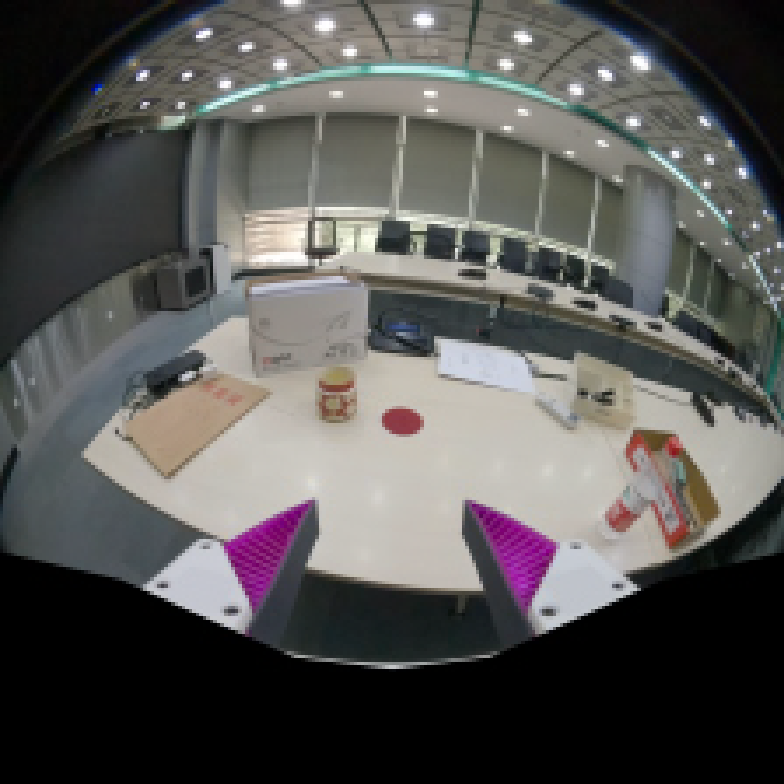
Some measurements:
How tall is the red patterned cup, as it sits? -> Roughly 93 mm
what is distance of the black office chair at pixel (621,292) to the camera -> Roughly 2717 mm
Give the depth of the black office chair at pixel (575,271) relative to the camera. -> Roughly 4901 mm
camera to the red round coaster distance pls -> Roughly 665 mm
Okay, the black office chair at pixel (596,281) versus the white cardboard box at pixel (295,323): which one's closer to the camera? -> The white cardboard box
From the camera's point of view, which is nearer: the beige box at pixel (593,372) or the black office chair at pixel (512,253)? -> The beige box
